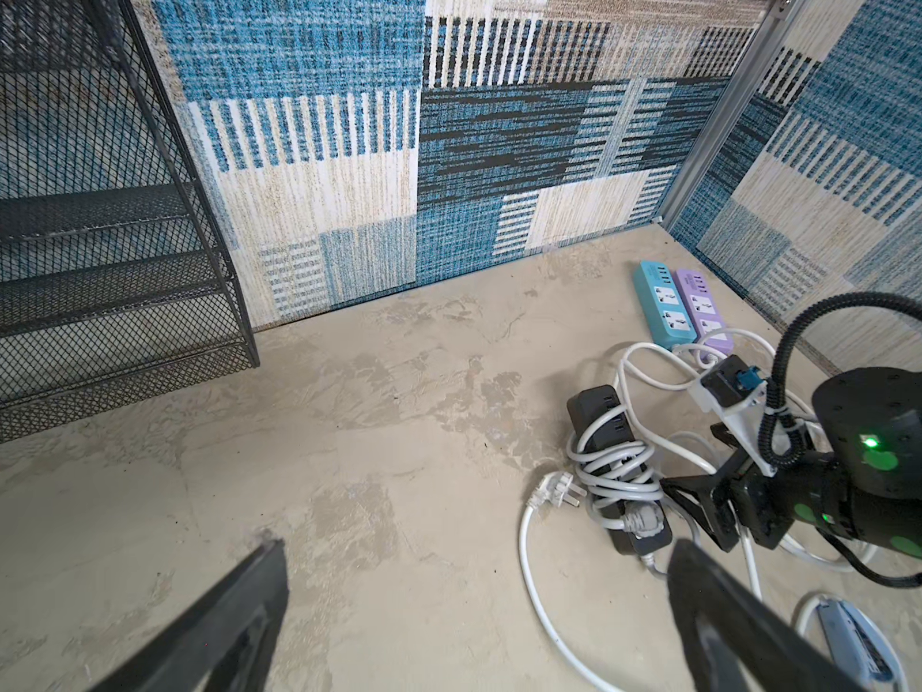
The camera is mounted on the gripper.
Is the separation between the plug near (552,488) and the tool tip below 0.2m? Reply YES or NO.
NO
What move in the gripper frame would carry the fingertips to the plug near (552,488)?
0.076m to the right, 0.232m down and 0.236m forward
